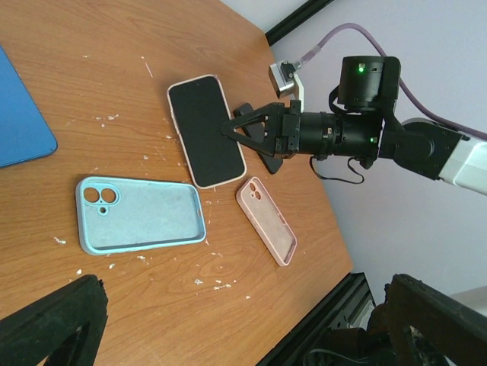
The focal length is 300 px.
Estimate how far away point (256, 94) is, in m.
0.666
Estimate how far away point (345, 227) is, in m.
0.790
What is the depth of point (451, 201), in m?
0.656
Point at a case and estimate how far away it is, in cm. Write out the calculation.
Position in the image: (151, 213)
Edges: (136, 180), (144, 249)
Size in the image = sqrt((144 - 136)**2 + (249 - 180)**2) = 69 px
True size ~ 7.8 cm
Distance from the camera = focal length * true size / size in the image = 300 * 7.8 / 69 = 33.9 cm
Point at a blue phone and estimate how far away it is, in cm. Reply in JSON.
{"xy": [27, 139], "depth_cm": 25.8}
